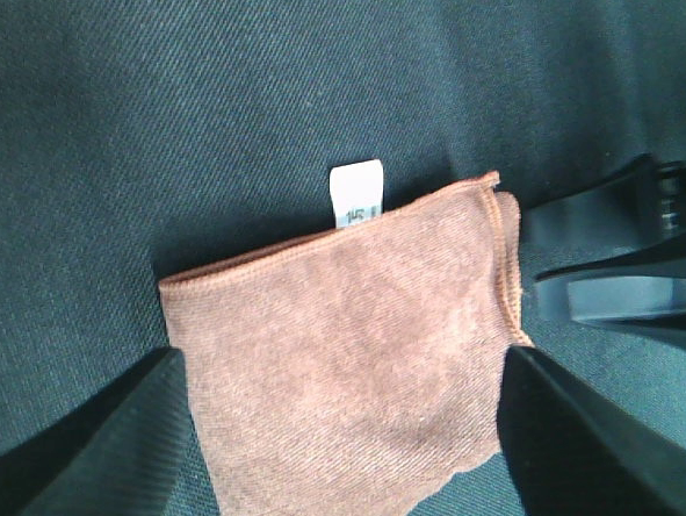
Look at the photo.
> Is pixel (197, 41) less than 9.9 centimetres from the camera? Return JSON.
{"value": false}
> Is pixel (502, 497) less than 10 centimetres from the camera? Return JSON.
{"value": false}
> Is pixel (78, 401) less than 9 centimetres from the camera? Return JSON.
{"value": false}
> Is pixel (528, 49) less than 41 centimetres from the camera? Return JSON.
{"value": true}
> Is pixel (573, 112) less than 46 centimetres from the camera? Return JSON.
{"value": true}
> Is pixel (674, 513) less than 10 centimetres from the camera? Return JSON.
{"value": true}
